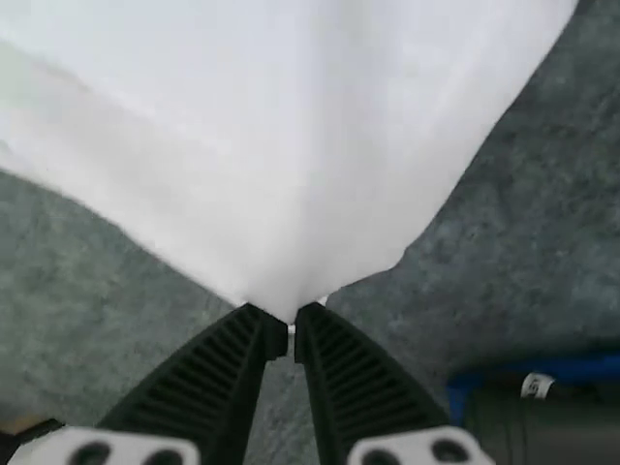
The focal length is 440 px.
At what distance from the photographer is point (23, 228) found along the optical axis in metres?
0.18

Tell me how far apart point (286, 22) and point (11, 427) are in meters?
0.28

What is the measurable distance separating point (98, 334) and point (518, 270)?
0.20m

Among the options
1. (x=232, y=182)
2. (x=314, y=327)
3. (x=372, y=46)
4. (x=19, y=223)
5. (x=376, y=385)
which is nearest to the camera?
(x=376, y=385)

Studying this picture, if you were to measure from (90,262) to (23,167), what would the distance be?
4.8cm

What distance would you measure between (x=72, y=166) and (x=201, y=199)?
4.9 centimetres

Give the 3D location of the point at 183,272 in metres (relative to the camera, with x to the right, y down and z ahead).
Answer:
(-0.059, 0.017, 0.191)

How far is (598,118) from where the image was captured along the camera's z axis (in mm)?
146

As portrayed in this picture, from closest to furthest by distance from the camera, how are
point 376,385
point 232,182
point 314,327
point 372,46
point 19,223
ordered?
1. point 376,385
2. point 314,327
3. point 372,46
4. point 232,182
5. point 19,223

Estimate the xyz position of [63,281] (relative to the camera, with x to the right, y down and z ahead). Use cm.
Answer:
(-11.6, 2.2, 19.8)

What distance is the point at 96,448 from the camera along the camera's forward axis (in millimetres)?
70

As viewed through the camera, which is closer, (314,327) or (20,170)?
(314,327)

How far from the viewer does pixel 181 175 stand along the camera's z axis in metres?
0.16

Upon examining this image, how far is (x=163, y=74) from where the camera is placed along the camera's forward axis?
14.8 centimetres

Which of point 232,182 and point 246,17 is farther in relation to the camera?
point 232,182

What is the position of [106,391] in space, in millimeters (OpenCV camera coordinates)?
(-113, 84, 232)

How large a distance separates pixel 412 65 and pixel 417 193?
0.04 m

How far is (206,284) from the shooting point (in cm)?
18.8

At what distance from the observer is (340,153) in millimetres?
151

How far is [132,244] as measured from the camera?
18.6cm

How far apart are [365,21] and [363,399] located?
0.11 meters

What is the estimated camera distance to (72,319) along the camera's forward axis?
210 millimetres
